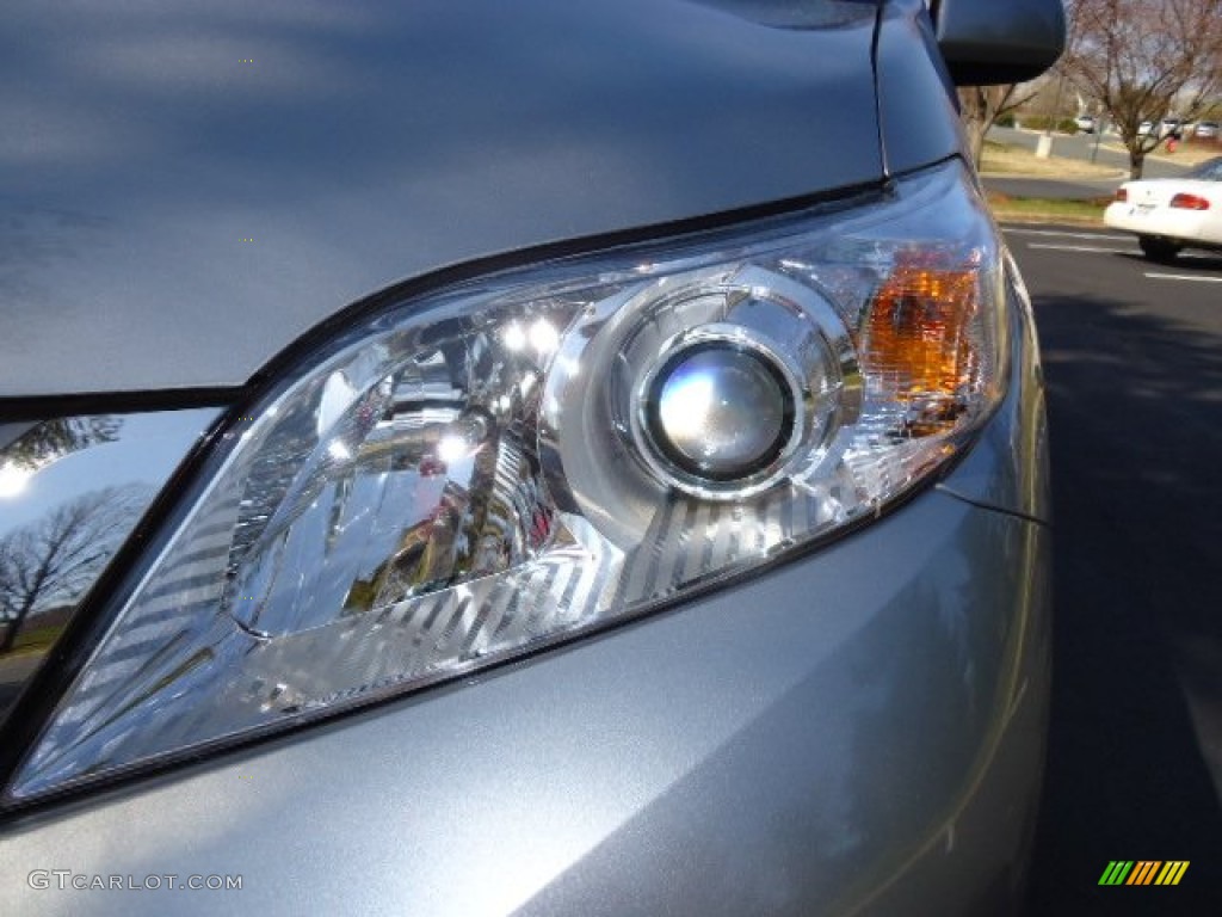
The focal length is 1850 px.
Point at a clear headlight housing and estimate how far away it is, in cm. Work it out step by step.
Position in the image: (544, 463)
Opposite edges: (16, 779), (999, 258)
Size in the image = sqrt((999 - 16)^2 + (779 - 258)^2) = 1113 px
Real size: about 59.2 cm
Depth = focal length * real size / size in the image = 1850 * 59.2 / 1113 = 98.4 cm
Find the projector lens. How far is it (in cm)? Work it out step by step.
Position in the image: (720, 412)
Opposite edges: (652, 397), (792, 428)
Size in the image = sqrt((792 - 652)^2 + (428 - 397)^2) = 143 px
Real size: about 7.7 cm
Depth = focal length * real size / size in the image = 1850 * 7.7 / 143 = 99.6 cm
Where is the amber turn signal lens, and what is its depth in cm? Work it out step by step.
Position in the image: (924, 344)
Opposite edges: (923, 266), (925, 436)
Size in the image = sqrt((925 - 923)^2 + (436 - 266)^2) = 170 px
Real size: about 9.3 cm
Depth = focal length * real size / size in the image = 1850 * 9.3 / 170 = 101.2 cm
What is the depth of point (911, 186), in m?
1.09
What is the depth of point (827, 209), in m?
1.05
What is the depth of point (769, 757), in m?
0.92
